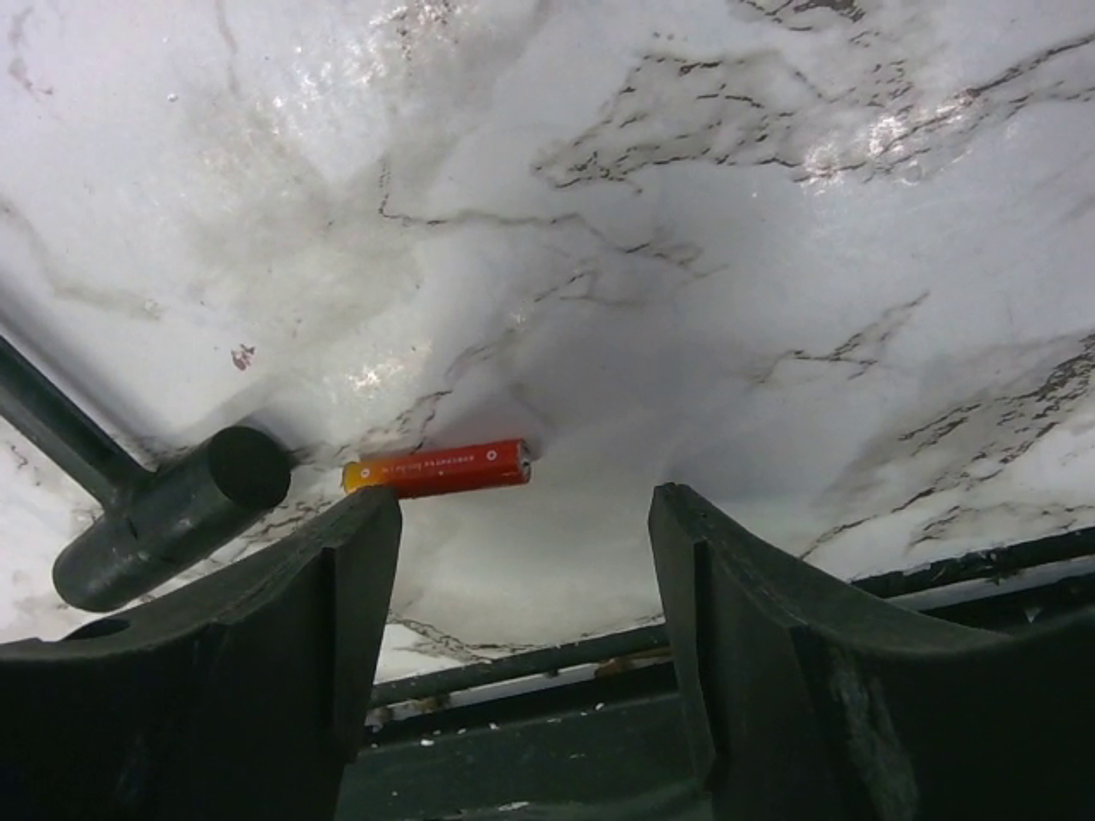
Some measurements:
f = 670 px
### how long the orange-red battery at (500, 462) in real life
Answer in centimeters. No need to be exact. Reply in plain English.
Lengthwise, the orange-red battery at (500, 462) comes in at around 5 centimeters.

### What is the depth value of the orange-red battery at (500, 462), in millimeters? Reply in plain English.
The orange-red battery at (500, 462) has a depth from the camera of 148 millimeters.

